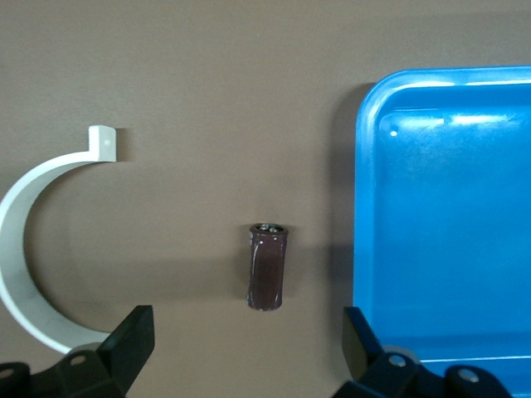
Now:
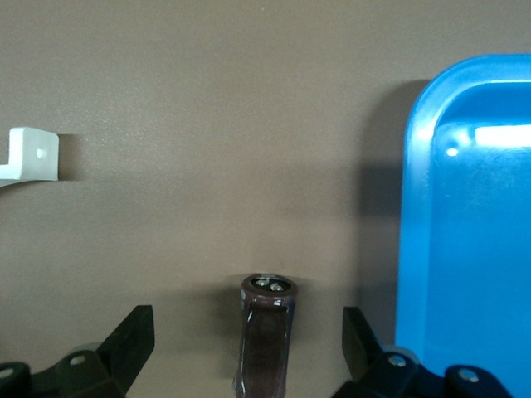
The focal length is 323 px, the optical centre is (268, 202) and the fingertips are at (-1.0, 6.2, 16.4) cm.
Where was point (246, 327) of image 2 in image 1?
[254, 256]
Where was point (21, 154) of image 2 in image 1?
[98, 144]
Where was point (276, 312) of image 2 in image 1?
[274, 245]
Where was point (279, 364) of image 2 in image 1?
[277, 281]
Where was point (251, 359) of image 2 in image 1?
[258, 278]
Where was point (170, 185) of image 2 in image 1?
[196, 162]
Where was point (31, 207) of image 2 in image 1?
[97, 181]
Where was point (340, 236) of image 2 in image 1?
[317, 196]
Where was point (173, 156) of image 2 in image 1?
[198, 141]
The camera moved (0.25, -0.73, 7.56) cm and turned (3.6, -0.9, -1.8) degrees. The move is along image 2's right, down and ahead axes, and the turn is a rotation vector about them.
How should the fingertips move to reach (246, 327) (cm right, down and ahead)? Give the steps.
Same point in image 1: (254, 256)
Lens distortion: small
Without the rotation = (254, 256) rotated by (-3.6, 0.9, 1.8) degrees = (257, 277)
Disparity in y = 277 - 327 = -50 px
Pixels from centre = 277 - 202 = 75 px
Depth = (focal length * move down - pixels from centre * move ahead) / disparity = (323 * (-0.73) - 75 * 7.56) / (-50) = (-235.79 - 567) / (-50) = -802.79 / (-50) = 16.1 cm
Right of the camera = (x - centre x) * depth / focal length = (246 - 268) * 16.1 / 323 = -1.1 cm
Down from the camera = (y - centre y) * depth / focal length = (327 - 202) * 16.1 / 323 = 6.2 cm
From the fingertips = (right, down, depth) - fingertips = (-1.1, 6.2, 16.1) - (-1.0, 6.2, 16.4) = (-0.1, 0.0, -0.3) cm
Between the fingers? yes
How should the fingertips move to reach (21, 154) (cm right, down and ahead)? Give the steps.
Same point in image 1: (98, 144)
Lens distortion: small
Without the rotation = (98, 144) rotated by (-3.6, 0.9, 1.8) degrees = (108, 160)
Disparity in x = 108 - 21 = 87 px
Pixels from centre = 108 - 268 = -160 px
Depth = (focal length * move right - pixels from centre * move ahead) / disparity = (323 * 0.25 - (-160) * 7.56) / 87 = (80.75 - (-1209.6)) / 87 = 1290.35 / 87 = 14.8 cm
Right of the camera: about -11.5 cm
Down from the camera: about -2.2 cm
From the fingertips = (right, down, depth) - fingertips = (-11.5, -2.2, 14.8) - (-1.0, 6.2, 16.4) = (-10.5, -8.4, -1.6) cm
Between the fingers? no
